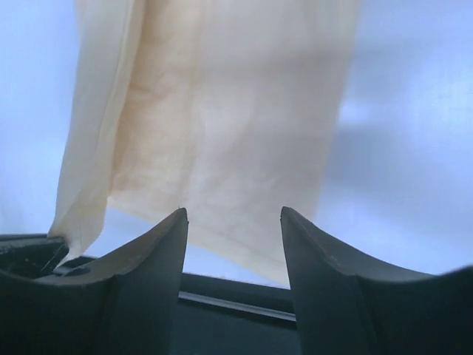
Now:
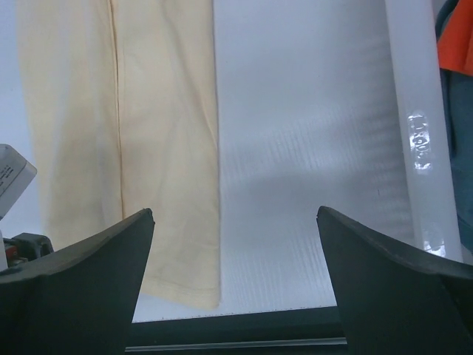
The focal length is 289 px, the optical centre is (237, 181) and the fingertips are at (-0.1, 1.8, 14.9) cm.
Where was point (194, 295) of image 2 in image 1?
[271, 266]
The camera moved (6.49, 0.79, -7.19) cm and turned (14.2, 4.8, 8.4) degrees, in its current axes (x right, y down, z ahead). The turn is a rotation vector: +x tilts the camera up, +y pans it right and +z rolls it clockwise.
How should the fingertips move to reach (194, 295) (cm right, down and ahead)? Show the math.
Same point in image 1: (271, 266)
Lens distortion: small
Without the rotation = (271, 266) rotated by (-14.2, -4.8, -8.4) degrees = (268, 345)
Shift in x = 268 - 194 = 74 px
Pixels from centre = 268 - 237 = 31 px
Depth = (focal length · move right - pixels from centre · move ahead) / shift = (289 · 6.49 - 31 · (-7.19)) / 74 = (1875.61 - (-222.89)) / 74 = 2098.5 / 74 = 28.4 cm
Right of the camera = (x - centre x) · depth / focal length = (194 - 237) · 28.4 / 289 = -4.2 cm
Down from the camera = (y - centre y) · depth / focal length = (295 - 181) · 28.4 / 289 = 11.2 cm
From the fingertips = (right, down, depth) - fingertips = (-4.2, 11.2, 28.4) - (-0.1, 1.8, 14.9) = (-4.1, 9.4, 13.5) cm
Would the fingertips close on that exact spot? no
